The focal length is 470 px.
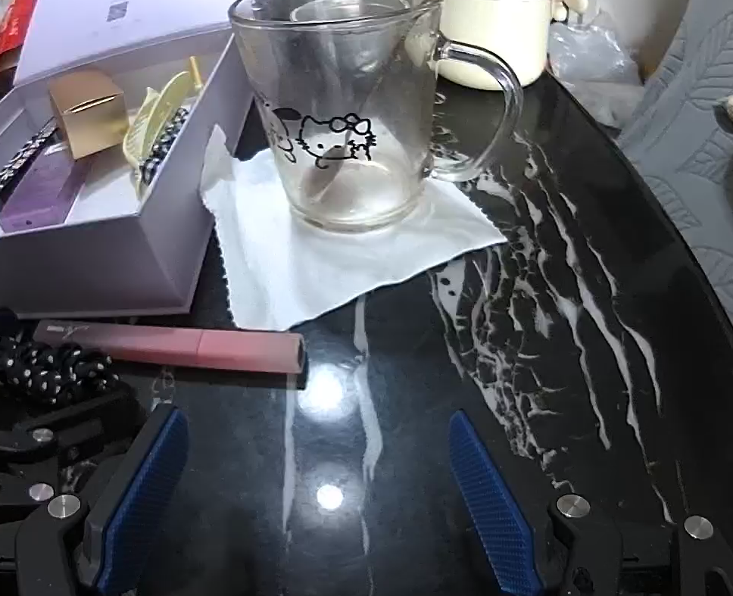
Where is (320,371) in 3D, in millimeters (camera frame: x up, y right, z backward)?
(-28, -17, -176)

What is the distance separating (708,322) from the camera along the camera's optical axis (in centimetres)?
17.7

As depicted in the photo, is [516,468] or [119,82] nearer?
[516,468]

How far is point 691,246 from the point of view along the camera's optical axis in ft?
1.105

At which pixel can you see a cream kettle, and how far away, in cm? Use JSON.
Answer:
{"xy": [488, 18], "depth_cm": 25.3}

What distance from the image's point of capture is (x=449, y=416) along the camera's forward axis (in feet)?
0.531

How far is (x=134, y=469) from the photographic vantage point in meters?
0.083

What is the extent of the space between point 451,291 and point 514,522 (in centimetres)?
12.7

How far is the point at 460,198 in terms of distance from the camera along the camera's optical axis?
0.764ft

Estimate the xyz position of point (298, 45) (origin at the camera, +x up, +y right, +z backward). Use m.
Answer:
(0.084, -0.021, -0.138)

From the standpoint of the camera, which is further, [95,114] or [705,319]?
[95,114]

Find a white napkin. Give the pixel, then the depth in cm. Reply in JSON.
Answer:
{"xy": [329, 254], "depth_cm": 21.2}

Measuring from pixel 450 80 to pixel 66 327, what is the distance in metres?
0.295

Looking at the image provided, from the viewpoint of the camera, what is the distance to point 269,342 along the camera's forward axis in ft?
0.556

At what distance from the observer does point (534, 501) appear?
0.082m

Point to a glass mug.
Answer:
(352, 109)

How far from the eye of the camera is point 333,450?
0.156 meters

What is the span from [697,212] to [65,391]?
464 millimetres

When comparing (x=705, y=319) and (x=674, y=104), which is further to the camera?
(x=674, y=104)

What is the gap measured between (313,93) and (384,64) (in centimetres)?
2.8
